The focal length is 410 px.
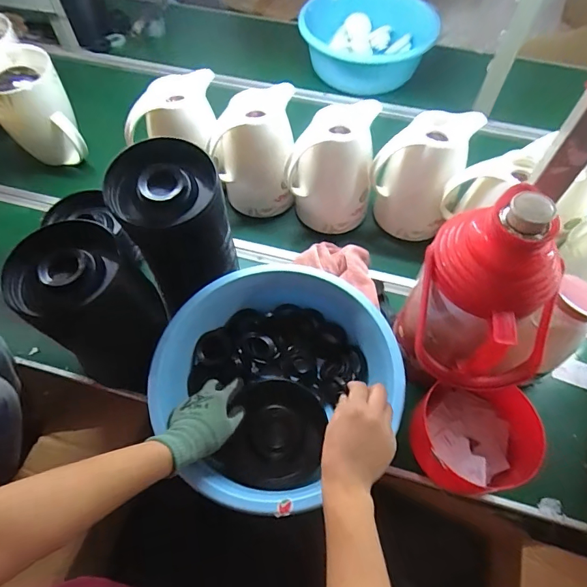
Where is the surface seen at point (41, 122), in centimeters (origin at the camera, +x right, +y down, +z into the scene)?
(-56.6, -38.4, 93.1)

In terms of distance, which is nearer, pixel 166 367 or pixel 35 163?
pixel 166 367

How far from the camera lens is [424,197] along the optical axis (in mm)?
788

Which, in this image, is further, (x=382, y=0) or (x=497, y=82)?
(x=382, y=0)

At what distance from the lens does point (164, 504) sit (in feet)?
2.607

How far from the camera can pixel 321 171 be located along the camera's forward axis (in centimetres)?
78.2

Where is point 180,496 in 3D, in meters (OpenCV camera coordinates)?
(-0.219, 0.393, 0.805)

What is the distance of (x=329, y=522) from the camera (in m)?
0.416

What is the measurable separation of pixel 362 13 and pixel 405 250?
737 millimetres

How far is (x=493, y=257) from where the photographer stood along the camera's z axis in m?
0.484

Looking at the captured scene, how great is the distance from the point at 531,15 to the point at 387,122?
376 mm

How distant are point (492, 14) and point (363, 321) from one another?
4.519 ft

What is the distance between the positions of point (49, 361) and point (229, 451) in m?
0.411

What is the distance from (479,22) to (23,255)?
64.10 inches

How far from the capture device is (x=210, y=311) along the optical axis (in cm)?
70.9

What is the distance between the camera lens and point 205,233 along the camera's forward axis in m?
0.627

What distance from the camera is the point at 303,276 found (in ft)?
2.301

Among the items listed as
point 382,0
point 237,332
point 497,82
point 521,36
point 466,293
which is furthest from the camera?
point 382,0

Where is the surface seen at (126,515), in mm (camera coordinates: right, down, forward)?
(-313, 415, 774)

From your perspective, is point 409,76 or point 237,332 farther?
point 409,76

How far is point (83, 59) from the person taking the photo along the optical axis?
1.327 metres

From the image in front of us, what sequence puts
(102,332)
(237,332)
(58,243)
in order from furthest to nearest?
1. (237,332)
2. (102,332)
3. (58,243)

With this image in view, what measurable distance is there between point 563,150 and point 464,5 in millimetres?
1313
